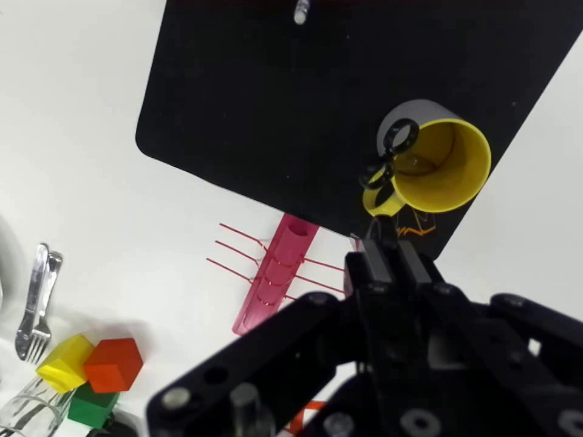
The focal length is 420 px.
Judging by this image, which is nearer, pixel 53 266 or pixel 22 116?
pixel 22 116

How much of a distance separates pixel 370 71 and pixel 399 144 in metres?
0.124

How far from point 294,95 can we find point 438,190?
17.3 cm

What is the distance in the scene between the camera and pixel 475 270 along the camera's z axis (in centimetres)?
48.8

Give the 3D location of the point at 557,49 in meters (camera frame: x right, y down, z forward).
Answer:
(0.251, -0.160, 0.384)

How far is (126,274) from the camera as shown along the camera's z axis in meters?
0.541

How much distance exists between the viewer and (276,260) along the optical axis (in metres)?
0.491

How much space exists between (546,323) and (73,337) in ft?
2.034

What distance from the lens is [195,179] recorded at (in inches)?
18.74

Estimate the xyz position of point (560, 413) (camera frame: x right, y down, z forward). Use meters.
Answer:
(0.046, 0.033, 0.070)

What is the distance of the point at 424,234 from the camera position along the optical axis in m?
0.474

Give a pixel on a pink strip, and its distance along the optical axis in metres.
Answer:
(277,273), 0.496 metres

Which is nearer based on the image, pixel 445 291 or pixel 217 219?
pixel 445 291

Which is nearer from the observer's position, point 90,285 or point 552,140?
point 552,140

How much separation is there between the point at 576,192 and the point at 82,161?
54.7 cm

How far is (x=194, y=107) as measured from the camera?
442mm

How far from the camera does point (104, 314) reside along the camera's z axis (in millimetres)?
574

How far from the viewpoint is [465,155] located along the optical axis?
0.382 meters
